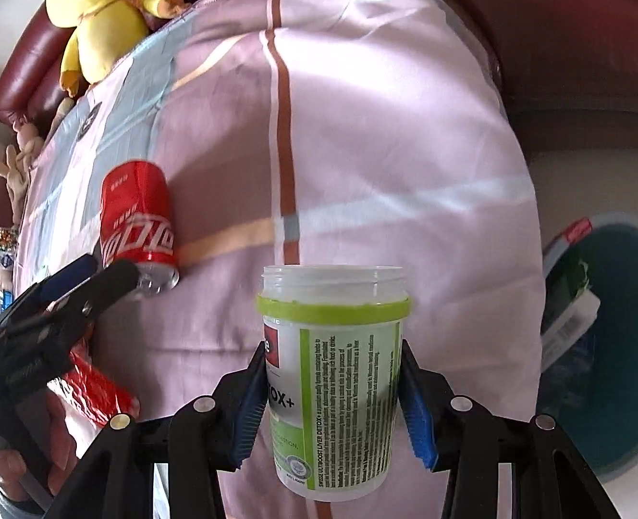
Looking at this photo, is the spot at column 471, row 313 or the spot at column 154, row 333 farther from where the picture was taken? spot at column 154, row 333
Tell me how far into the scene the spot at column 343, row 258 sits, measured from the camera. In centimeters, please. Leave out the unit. 15.6
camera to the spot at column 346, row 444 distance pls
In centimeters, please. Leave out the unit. 8.2
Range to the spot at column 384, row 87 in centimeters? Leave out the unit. 15.6
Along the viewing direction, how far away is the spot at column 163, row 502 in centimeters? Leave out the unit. 17.3
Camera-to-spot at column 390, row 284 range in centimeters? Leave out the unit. 8.7
